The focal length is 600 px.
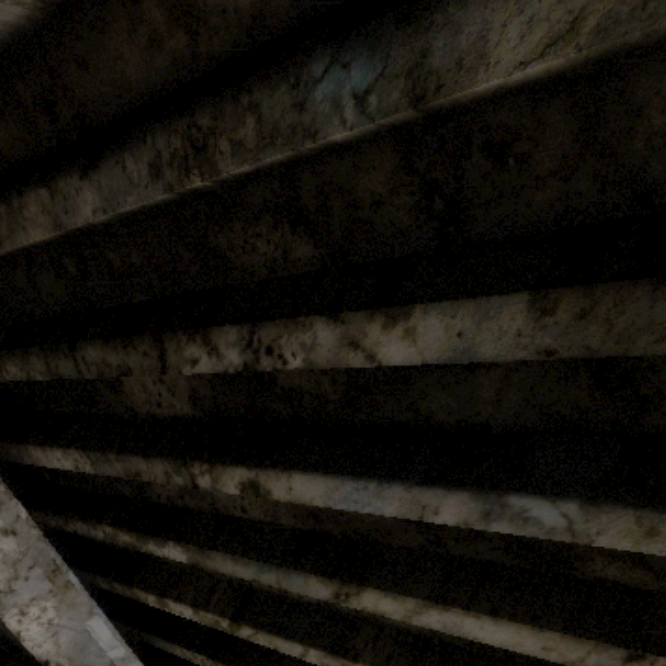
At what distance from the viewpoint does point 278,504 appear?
7.58 feet

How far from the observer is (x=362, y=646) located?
2353 mm

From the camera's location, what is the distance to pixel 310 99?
1.24 metres

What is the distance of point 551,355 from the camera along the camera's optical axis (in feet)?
4.10

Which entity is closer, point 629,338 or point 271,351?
point 629,338

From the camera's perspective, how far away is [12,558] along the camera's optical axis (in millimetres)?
2936

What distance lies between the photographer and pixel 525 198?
1307 millimetres

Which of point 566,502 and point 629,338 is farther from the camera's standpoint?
point 566,502

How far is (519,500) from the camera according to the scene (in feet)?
4.83

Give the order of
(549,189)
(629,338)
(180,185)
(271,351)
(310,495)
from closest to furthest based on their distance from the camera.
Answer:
(629,338)
(549,189)
(180,185)
(271,351)
(310,495)

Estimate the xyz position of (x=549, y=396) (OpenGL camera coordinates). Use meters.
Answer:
(0.52, -0.17, -1.49)

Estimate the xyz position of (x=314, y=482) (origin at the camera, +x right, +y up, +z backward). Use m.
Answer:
(-0.06, -0.48, -1.85)

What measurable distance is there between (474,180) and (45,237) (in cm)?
136

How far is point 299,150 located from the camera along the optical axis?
132 centimetres

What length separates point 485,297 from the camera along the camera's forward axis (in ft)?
4.14

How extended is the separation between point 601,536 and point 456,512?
1.17ft

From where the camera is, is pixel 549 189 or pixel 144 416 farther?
pixel 144 416

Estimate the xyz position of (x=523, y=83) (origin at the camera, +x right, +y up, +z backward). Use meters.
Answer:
(0.32, 0.41, -1.13)

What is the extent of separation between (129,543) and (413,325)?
2.24 m

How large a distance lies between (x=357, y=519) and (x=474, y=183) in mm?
1262

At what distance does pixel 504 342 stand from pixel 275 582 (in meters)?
1.56

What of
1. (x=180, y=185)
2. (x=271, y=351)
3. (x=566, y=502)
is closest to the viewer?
(x=566, y=502)

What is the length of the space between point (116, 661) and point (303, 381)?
2.67 metres
